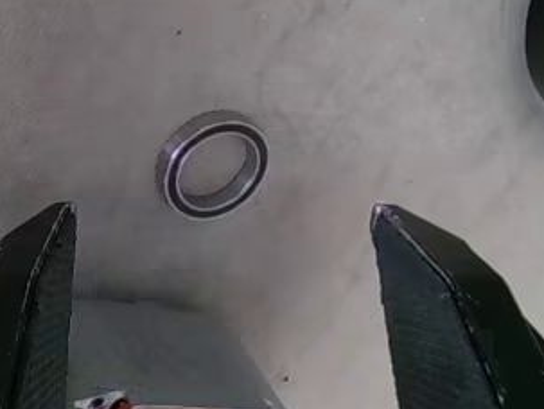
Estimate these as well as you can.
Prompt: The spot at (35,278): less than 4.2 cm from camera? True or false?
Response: False.

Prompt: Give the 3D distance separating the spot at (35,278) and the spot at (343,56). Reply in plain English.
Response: The Euclidean distance from the spot at (35,278) to the spot at (343,56) measures 6.4 cm.

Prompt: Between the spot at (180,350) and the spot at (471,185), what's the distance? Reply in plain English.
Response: A string stretched from the spot at (180,350) to the spot at (471,185) would measure 7.1 cm.

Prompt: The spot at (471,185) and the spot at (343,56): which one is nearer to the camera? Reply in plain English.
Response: Of the spot at (471,185) and the spot at (343,56), nearest the camera position is the spot at (343,56).

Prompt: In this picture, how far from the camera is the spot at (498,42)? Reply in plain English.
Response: The spot at (498,42) lies at roughly 13.7 cm from the camera.

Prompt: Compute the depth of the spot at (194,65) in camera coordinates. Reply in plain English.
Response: Measured from the camera, the spot at (194,65) is 10.5 cm away.

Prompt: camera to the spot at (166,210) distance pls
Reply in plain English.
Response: The spot at (166,210) sits 11.7 cm from the camera.

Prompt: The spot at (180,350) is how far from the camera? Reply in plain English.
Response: In camera coordinates, the spot at (180,350) has a depth of 12.2 cm.

